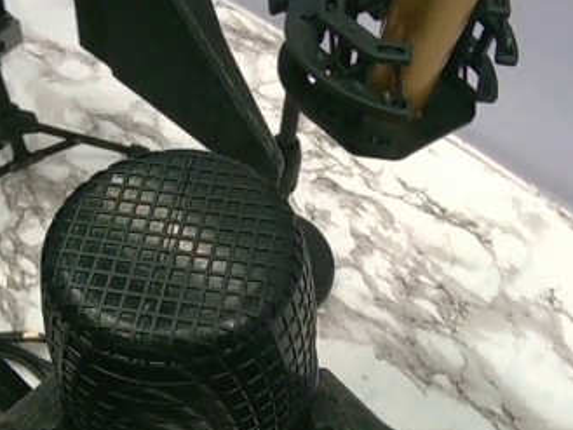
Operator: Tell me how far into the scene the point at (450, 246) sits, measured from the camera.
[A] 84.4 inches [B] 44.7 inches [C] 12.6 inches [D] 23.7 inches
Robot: [D]
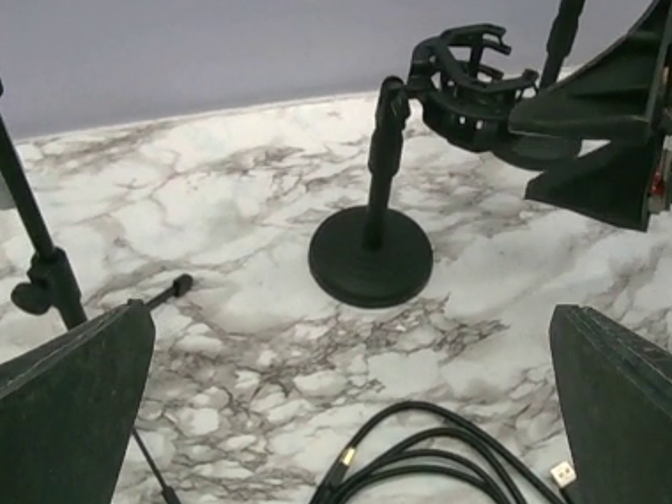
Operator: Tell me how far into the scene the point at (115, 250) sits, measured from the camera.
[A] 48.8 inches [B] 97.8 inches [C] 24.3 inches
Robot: [C]
